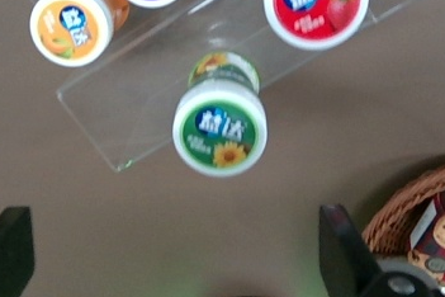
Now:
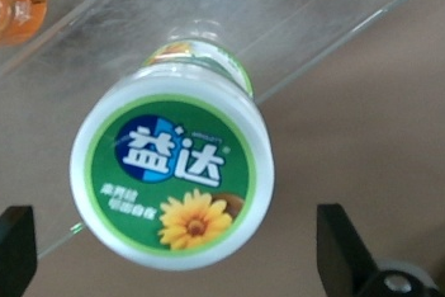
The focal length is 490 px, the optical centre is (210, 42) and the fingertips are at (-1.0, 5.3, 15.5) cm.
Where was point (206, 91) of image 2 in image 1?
[238, 98]
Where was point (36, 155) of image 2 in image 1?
[128, 106]
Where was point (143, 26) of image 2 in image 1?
[196, 38]
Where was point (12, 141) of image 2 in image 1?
[114, 99]
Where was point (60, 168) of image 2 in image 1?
[140, 115]
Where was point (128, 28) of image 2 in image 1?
[188, 40]
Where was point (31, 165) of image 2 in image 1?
[124, 112]
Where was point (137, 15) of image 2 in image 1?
[193, 33]
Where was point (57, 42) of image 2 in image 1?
[145, 45]
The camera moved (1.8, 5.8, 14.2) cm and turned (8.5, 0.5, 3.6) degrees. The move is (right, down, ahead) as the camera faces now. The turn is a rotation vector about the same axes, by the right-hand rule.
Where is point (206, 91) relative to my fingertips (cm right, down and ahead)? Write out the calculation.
In image 1: (238, 98)
Lens distortion: small
Without the rotation = (238, 98) rotated by (-8.5, -0.5, -3.6) degrees = (240, 172)
Parallax in y = 172 - 91 = 81 px
Pixels from centre = 172 - 42 = 130 px
Depth = (focal length × move down - pixels from centre × move ahead) / parallax = (490 × 5.8 - 130 × 14.2) / 81 = (2842 - 1846) / 81 = 996 / 81 = 12.3 cm
Right of the camera = (x - centre x) × depth / focal length = (206 - 210) × 12.3 / 490 = -0.1 cm
Down from the camera = (y - centre y) × depth / focal length = (91 - 42) × 12.3 / 490 = 1.2 cm
Offset = (right, down, depth) - fingertips = (-0.1, 1.2, 12.3) - (-1.0, 5.3, 15.5) = (0.9, -4.1, -3.2) cm
If I closed now, would that point be between the fingertips? no
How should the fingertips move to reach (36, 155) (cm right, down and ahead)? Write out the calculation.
In image 1: (128, 106)
Lens distortion: small
Without the rotation = (128, 106) rotated by (-8.5, -0.5, -3.6) degrees = (128, 187)
Parallax in x = 128 - 36 = 92 px
Pixels from centre = 128 - 210 = -82 px
Depth = (focal length × move right - pixels from centre × move ahead) / parallax = (490 × 1.8 - (-82) × 14.2) / 92 = (882 - (-1164.4)) / 92 = 2046.4 / 92 = 22.2 cm
Right of the camera = (x - centre x) × depth / focal length = (36 - 210) × 22.2 / 490 = -7.9 cm
Down from the camera = (y - centre y) × depth / focal length = (155 - 42) × 22.2 / 490 = 5.1 cm
Offset = (right, down, depth) - fingertips = (-7.9, 5.1, 22.2) - (-1.0, 5.3, 15.5) = (-6.9, -0.2, 6.7) cm
If I closed now, would that point be between the fingertips? no
